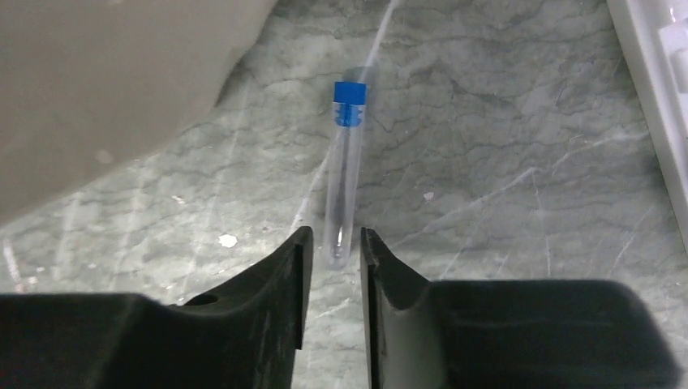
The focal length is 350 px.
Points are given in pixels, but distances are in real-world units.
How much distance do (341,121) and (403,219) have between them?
5.4cm

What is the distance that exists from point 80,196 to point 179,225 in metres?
0.050

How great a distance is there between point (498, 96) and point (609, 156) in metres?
0.055

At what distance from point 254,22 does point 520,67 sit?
0.108 metres

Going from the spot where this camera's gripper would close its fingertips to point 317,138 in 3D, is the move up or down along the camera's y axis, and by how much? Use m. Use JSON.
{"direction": "up", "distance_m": 0.042}

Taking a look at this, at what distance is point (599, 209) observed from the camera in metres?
0.156

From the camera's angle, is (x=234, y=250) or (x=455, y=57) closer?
(x=455, y=57)

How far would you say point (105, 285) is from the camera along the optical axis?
0.601ft

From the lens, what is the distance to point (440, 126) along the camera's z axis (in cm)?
14.9

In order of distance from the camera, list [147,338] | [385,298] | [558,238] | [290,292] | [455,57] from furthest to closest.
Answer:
[558,238] > [455,57] > [290,292] > [385,298] > [147,338]

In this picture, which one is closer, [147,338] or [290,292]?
[147,338]

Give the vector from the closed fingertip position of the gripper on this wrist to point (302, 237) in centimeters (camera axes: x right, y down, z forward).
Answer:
(-1.3, -0.2, -1.5)

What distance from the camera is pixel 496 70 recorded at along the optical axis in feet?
0.463

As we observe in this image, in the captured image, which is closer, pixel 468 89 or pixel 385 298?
pixel 385 298

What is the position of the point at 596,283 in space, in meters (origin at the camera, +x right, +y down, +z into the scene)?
(0.025, 0.009, 0.036)

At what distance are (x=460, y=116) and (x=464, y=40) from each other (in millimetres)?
29

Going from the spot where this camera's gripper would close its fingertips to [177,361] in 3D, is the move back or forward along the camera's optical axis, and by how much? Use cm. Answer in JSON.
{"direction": "back", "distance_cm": 10.6}

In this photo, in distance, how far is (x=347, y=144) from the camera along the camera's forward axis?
0.153 metres

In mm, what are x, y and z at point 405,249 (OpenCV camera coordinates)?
(26, 27, 167)

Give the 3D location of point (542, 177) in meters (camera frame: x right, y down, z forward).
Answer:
(0.084, -0.007, 0.153)

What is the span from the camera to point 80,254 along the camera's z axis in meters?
0.178

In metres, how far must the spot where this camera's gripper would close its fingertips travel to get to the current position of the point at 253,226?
0.044

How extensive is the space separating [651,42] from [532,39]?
39mm

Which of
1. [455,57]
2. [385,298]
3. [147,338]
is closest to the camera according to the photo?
[147,338]

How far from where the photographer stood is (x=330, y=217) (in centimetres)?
16.4

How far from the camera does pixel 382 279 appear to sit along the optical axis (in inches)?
3.47

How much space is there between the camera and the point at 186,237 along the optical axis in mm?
172
